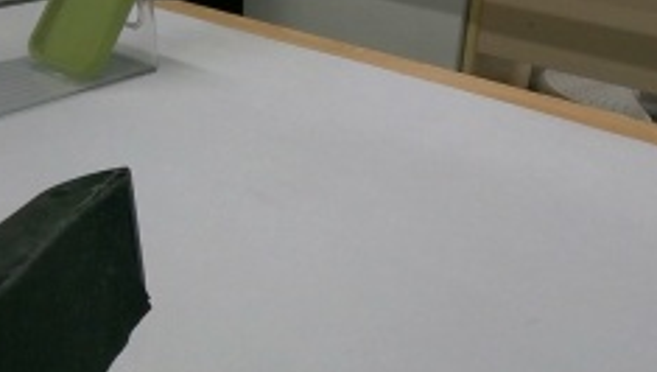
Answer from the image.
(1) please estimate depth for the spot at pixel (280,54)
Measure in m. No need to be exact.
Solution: 0.53 metres
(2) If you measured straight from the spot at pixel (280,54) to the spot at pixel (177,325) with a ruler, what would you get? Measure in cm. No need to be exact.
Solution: 33 centimetres
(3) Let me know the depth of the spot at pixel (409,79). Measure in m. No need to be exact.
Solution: 0.49 metres
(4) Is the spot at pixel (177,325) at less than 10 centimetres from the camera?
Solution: no
